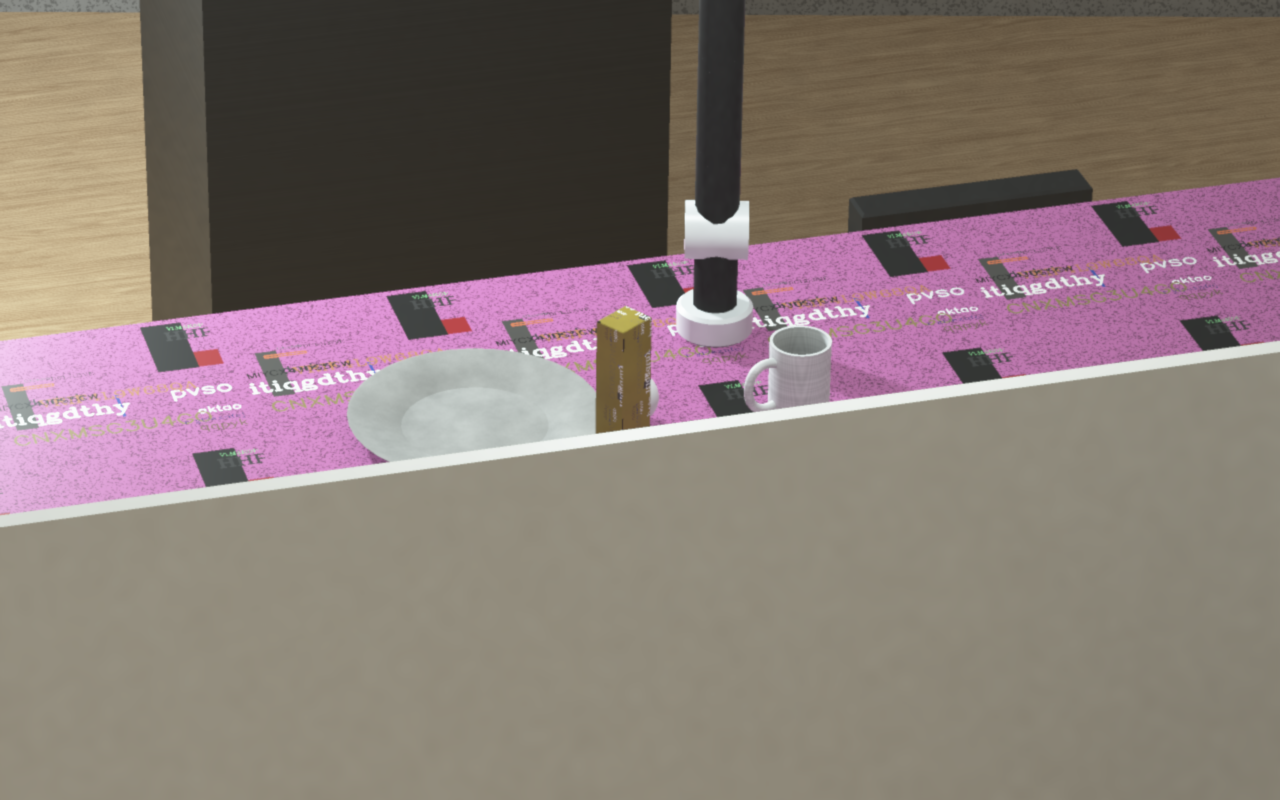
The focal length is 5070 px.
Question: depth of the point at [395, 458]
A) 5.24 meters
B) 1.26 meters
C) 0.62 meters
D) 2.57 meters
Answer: A

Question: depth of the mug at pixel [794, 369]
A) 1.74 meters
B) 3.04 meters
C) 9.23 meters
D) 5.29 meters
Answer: D

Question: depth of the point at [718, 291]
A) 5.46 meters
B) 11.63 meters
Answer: A

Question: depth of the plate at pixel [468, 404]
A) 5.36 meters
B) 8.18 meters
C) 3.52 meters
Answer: A

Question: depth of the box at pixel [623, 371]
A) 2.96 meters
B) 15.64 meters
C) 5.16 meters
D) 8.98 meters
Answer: C

